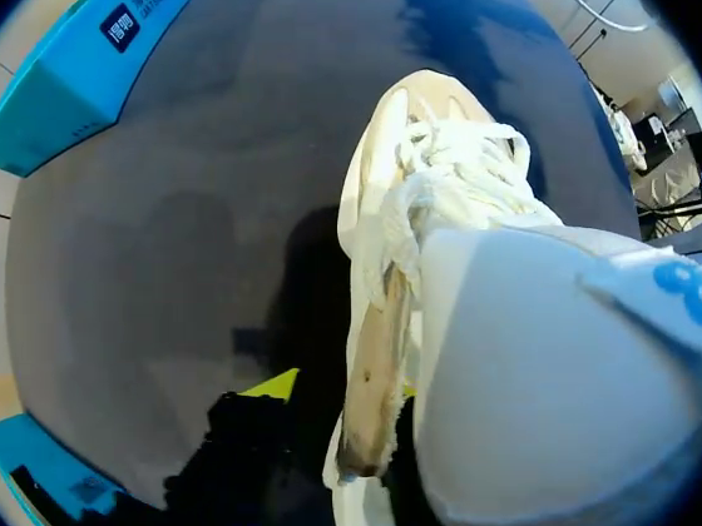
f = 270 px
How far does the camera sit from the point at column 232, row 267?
6.3 inches.
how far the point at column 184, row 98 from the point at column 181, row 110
0.6 inches.
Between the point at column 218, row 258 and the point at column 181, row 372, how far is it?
3.5 inches.
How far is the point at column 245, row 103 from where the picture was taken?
6.8 inches.
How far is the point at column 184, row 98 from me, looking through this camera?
6.7 inches.
